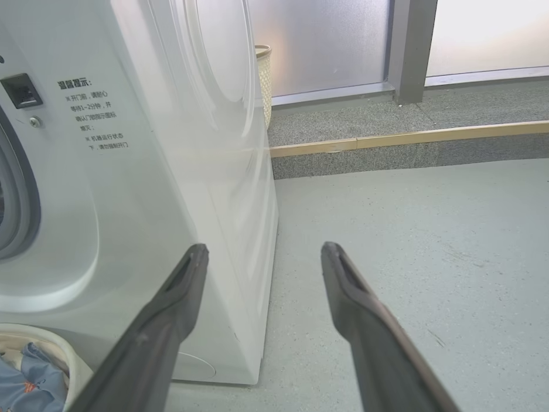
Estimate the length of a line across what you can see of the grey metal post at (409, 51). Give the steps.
True size ≈ 12.9 cm
Endpoints: (389, 50), (429, 53)
Size in the image = √((429 − 389)² + (53 − 50)²) = 40 px
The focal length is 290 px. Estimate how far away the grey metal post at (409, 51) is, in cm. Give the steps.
Depth = focal length × true size ÷ size in the image = 290 × 12.9 ÷ 40 = 93.5 cm
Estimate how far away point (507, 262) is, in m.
0.572
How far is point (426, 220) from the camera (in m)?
0.708
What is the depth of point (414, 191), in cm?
80.0
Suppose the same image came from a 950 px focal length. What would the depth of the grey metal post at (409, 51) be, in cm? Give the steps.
Depth = focal length × true size ÷ size in the image = 950 × 12.9 ÷ 40 = 306.4 cm
